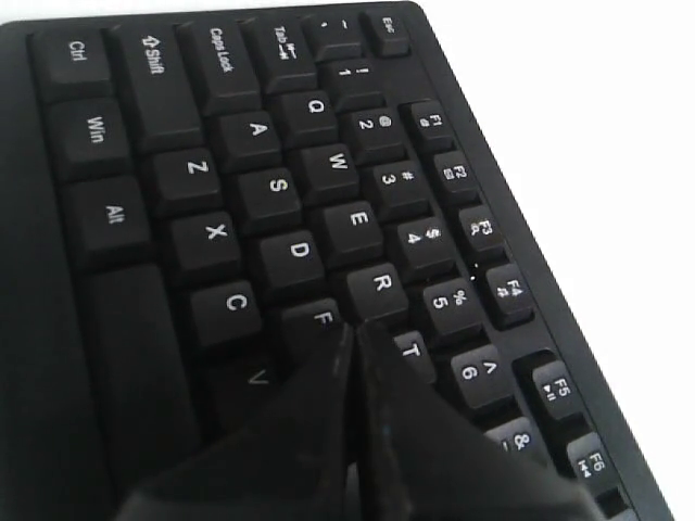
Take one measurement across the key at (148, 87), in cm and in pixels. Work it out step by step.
Actual size ≈ 1.7 cm
Edge pixels: (123, 95), (186, 77)
Apparent size = √((186 − 123)² + (95 − 77)²) = 66 px
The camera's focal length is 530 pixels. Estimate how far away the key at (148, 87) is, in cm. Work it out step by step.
Distance from the camera = focal length × actual size / apparent size = 530 × 1.7 / 66 = 13.7 cm
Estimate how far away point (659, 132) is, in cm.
23.8
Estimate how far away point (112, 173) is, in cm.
13.3
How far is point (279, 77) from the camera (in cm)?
15.6
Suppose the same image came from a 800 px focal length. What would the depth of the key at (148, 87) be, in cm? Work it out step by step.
Distance from the camera = focal length × actual size / apparent size = 800 × 1.7 / 66 = 20.6 cm
